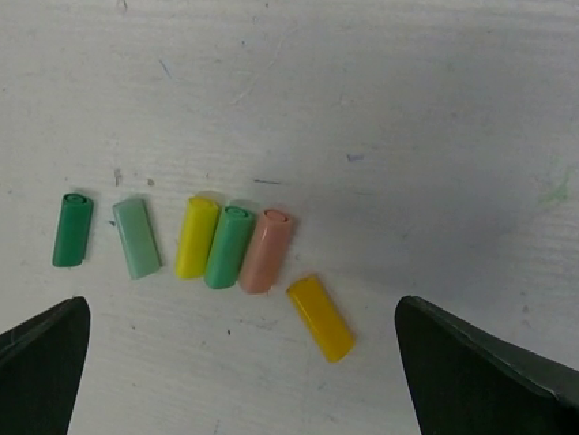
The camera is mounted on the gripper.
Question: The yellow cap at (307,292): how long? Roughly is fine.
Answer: About 0.03 m.

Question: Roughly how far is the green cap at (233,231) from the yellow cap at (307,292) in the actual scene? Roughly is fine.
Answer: Best guess: 0.03 m.

